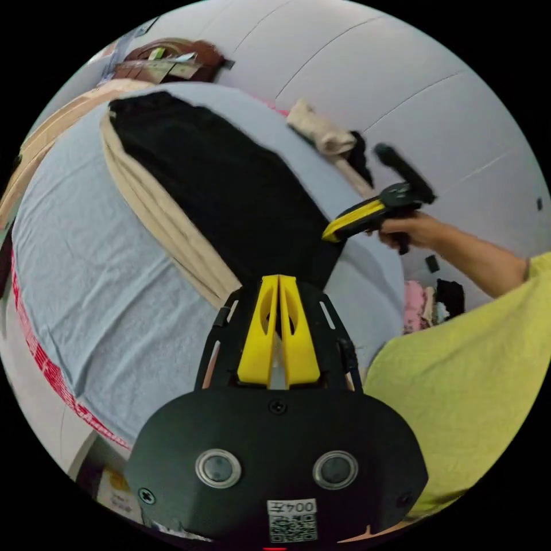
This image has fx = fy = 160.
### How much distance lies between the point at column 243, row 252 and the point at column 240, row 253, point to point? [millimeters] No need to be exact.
4 mm.

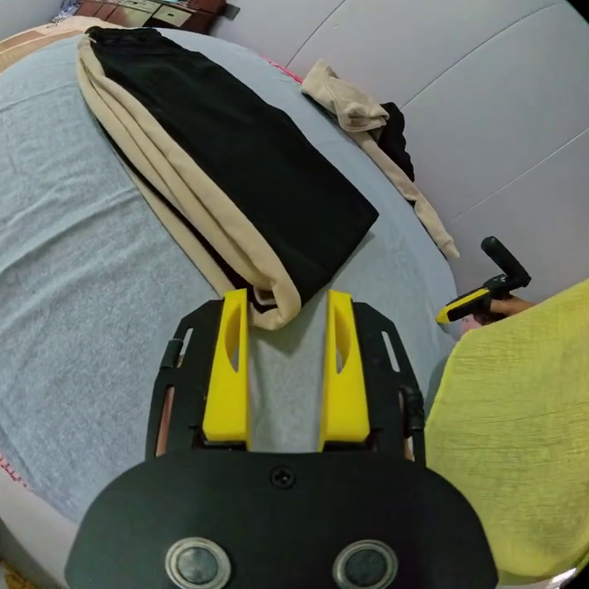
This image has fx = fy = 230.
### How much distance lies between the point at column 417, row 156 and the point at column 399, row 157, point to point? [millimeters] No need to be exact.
396 mm.

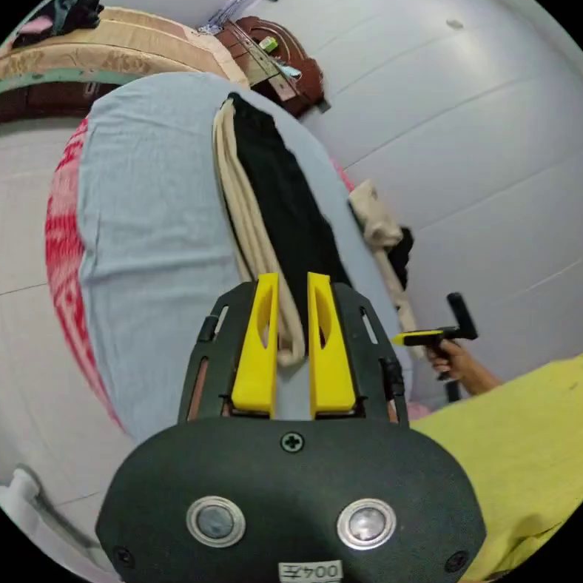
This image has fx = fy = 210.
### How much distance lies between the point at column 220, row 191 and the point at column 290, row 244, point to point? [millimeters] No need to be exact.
169 mm.

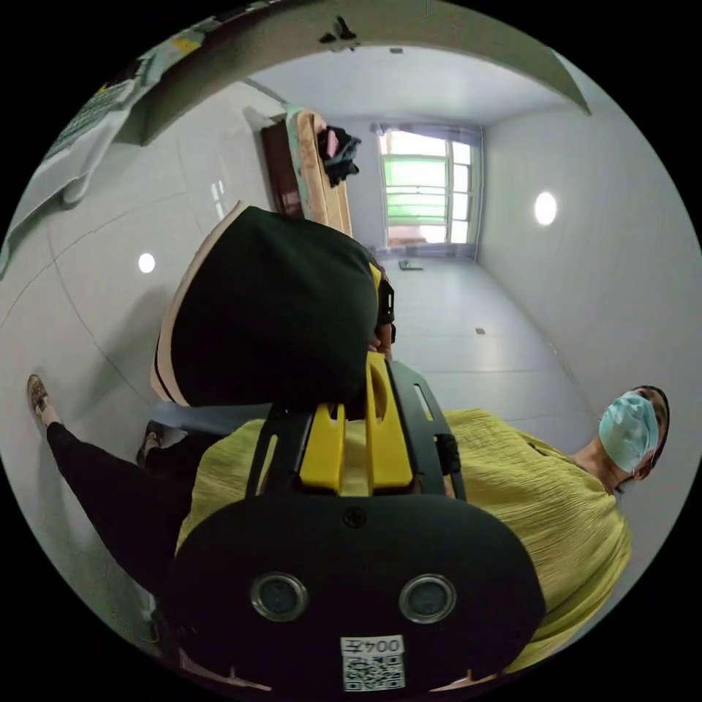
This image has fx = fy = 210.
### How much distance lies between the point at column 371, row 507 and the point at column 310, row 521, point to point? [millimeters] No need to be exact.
17 mm.

